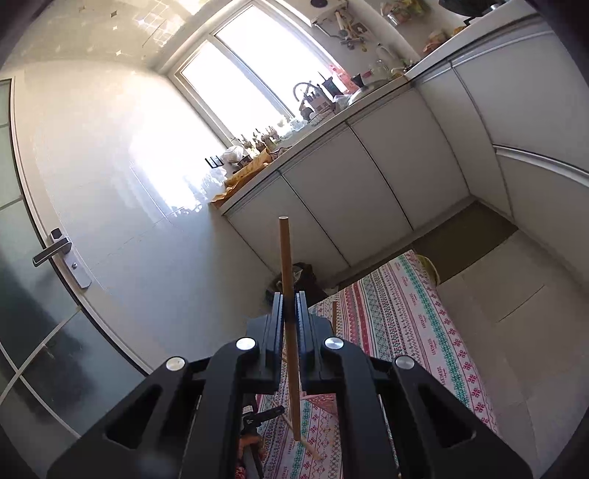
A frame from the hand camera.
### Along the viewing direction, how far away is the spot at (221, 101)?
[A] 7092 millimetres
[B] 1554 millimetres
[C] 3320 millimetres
[B] 1554 millimetres

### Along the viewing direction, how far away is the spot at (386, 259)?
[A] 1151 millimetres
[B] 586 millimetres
[A] 1151 millimetres

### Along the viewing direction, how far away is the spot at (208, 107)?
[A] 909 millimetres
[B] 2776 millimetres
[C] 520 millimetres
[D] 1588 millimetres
[D] 1588 millimetres

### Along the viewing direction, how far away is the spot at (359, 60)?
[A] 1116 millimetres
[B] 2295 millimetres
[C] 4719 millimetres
[A] 1116 millimetres

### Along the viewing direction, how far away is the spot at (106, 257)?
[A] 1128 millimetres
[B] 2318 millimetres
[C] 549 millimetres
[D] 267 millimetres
[C] 549 millimetres

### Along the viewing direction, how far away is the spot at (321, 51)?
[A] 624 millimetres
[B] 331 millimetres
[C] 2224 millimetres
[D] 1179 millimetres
[D] 1179 millimetres

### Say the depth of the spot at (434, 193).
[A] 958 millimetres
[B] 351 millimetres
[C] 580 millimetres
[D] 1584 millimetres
[A] 958 millimetres

